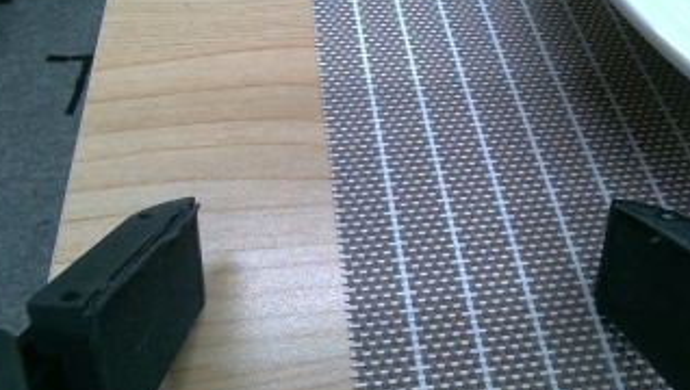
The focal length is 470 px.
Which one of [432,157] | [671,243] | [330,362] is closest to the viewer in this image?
[671,243]

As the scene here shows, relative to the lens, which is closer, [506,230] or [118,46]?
[506,230]

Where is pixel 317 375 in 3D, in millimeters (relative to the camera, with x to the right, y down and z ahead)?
(-5, 36, 93)

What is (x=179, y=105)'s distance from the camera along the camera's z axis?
4.94 inches

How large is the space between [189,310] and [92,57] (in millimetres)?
1131

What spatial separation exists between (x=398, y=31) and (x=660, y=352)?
10.3cm

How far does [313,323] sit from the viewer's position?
0.098m

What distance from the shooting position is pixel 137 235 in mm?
75

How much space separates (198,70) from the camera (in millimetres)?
131

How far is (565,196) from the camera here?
0.361ft

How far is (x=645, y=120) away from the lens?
0.395ft

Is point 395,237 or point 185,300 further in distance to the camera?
point 395,237

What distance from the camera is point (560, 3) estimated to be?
0.465ft

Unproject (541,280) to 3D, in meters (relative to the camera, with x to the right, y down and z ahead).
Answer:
(0.043, 0.019, 0.101)

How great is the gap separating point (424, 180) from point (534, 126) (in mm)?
34

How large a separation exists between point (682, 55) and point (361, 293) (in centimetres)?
7.5

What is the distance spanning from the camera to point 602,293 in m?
0.096
